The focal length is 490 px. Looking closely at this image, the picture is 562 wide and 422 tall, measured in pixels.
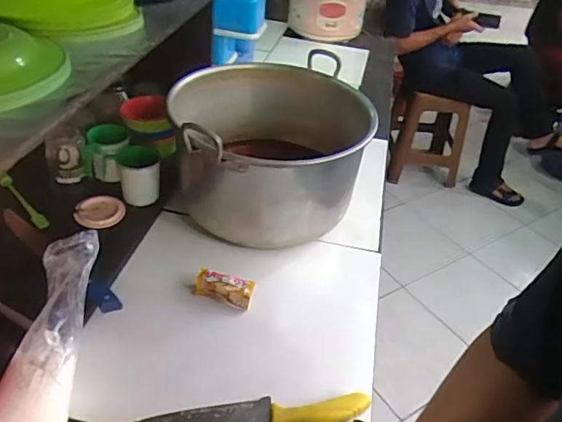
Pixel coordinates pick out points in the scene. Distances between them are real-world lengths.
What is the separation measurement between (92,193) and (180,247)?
216 mm

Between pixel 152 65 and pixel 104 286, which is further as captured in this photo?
pixel 152 65

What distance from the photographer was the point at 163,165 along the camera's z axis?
996mm

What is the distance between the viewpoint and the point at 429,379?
1644mm

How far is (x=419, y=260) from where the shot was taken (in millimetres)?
2251

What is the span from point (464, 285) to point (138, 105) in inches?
66.97

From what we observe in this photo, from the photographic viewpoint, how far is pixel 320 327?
743 mm

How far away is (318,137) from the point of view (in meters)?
1.032

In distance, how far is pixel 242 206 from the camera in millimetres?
784

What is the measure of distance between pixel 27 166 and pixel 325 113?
570 mm

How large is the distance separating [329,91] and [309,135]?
0.371 ft

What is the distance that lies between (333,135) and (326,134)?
14mm

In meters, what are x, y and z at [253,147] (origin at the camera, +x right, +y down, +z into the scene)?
(-0.058, -0.135, 1.044)

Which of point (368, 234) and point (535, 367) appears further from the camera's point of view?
point (368, 234)

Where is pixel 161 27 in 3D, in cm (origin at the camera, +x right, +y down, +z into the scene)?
(-18.3, -28.1, 75.6)

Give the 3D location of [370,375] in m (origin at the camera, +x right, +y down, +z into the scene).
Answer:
(0.130, 0.239, 0.715)

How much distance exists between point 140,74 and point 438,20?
5.767 feet

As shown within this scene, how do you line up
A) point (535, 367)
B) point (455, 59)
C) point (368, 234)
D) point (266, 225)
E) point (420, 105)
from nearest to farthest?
point (535, 367)
point (266, 225)
point (368, 234)
point (455, 59)
point (420, 105)

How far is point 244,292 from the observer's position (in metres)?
0.743

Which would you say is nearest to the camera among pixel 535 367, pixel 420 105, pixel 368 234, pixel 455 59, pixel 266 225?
pixel 535 367

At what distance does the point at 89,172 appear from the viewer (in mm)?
947

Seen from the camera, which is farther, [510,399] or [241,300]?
[241,300]

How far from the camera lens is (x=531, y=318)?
376 millimetres
